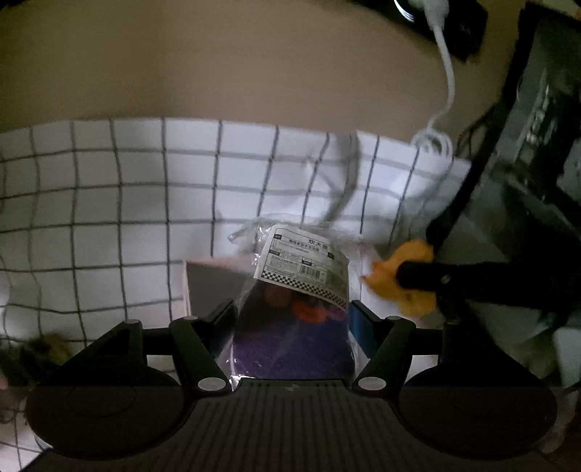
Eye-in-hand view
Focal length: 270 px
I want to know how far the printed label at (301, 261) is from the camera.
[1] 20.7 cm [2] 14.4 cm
[2]
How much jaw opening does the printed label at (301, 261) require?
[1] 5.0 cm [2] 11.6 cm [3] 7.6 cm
[1]
